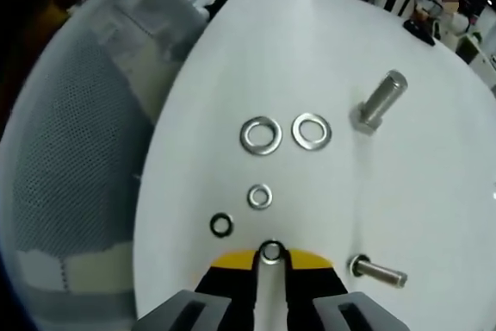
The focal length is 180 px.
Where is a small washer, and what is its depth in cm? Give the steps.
Pixel: (257, 188)
Edge pixels: (247, 196), (272, 196)
Size in the image = 272 − 247 = 25 px
True size ≈ 1.9 cm
Depth = focal length × true size / size in the image = 180 × 1.9 / 25 = 13.7 cm
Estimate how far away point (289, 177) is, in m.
0.143
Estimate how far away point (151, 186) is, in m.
0.143
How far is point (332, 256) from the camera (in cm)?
12.5
